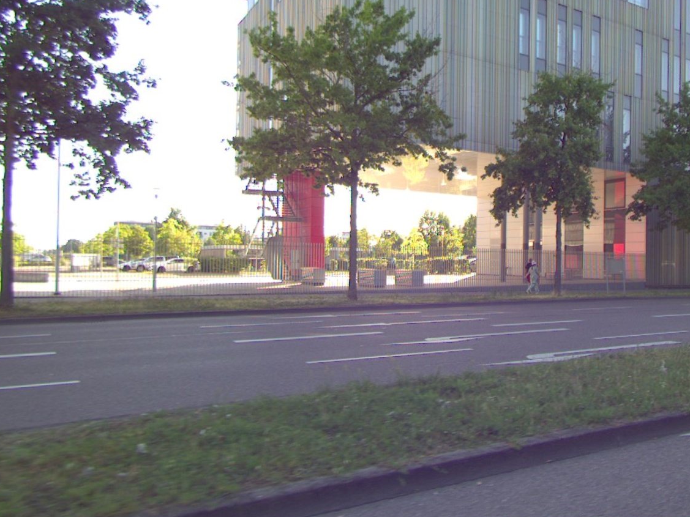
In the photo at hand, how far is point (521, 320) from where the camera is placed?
14107 millimetres

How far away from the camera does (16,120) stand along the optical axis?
1837 centimetres

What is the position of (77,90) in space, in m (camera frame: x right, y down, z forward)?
(-7.81, -4.78, 18.65)

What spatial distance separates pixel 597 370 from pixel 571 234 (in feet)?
128

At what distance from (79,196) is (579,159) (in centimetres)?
1874

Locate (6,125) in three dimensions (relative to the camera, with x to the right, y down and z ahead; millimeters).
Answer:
(-8608, -3285, 16428)

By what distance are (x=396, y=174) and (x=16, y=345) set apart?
112ft

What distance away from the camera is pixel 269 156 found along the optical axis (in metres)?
19.0

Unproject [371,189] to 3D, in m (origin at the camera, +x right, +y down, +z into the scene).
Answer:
(1.01, -2.43, 22.15)

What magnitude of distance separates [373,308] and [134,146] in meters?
8.87

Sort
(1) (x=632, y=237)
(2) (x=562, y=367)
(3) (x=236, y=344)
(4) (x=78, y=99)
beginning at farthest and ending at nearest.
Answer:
1. (1) (x=632, y=237)
2. (4) (x=78, y=99)
3. (3) (x=236, y=344)
4. (2) (x=562, y=367)

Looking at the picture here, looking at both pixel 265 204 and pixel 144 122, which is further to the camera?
pixel 265 204

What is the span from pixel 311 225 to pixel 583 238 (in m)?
19.5

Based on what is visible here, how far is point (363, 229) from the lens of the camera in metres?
71.9

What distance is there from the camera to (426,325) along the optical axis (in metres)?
13.4

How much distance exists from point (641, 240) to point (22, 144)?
113 feet

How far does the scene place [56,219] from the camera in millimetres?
24187

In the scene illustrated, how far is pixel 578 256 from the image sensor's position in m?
35.0

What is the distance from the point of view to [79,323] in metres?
14.5

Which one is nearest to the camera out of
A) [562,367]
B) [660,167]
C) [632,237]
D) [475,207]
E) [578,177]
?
[562,367]

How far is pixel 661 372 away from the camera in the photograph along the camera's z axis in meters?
6.13

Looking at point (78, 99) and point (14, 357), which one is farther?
point (78, 99)

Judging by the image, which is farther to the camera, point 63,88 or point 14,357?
point 63,88
